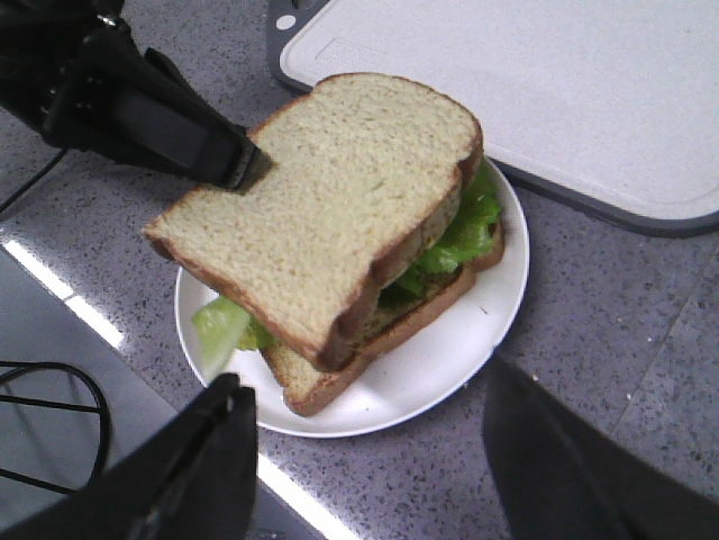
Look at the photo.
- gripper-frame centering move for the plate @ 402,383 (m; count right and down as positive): (0.02, 0.07)
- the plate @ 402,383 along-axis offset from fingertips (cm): 12
